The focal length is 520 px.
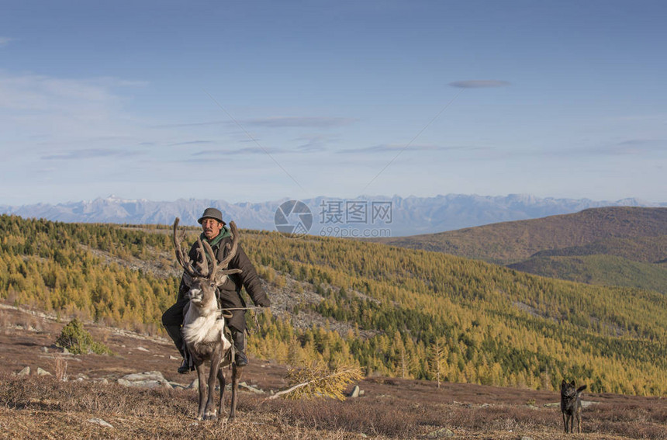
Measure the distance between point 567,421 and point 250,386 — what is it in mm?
16756

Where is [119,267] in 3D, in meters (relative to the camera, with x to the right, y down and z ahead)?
(-31.10, 6.89, 75.44)

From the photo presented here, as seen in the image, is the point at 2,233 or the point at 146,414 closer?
the point at 146,414

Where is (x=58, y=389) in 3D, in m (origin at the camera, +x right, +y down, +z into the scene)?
(-7.25, 4.48, 13.66)

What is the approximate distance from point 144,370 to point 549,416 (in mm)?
19586

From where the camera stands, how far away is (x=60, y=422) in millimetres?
8609

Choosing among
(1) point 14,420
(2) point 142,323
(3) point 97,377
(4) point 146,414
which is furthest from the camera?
(2) point 142,323

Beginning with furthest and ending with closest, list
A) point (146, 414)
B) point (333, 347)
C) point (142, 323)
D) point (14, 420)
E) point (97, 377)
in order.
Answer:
1. point (333, 347)
2. point (142, 323)
3. point (97, 377)
4. point (146, 414)
5. point (14, 420)

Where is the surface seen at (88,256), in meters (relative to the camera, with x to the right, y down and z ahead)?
(-34.44, 5.13, 72.94)

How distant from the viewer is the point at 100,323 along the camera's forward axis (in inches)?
2095

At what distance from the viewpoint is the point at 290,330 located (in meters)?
72.8

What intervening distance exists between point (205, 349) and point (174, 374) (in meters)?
19.8

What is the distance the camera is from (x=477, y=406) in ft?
97.5

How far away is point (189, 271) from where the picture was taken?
30.5 feet

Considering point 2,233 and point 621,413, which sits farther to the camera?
point 2,233

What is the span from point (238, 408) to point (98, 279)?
5771cm

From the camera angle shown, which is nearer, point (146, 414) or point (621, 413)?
point (146, 414)

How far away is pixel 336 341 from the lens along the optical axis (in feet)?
242

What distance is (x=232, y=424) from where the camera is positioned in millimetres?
9234

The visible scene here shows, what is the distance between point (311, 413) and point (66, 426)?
287 inches

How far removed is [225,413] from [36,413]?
3.37 metres

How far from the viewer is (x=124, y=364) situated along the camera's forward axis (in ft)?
95.7

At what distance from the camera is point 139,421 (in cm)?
953
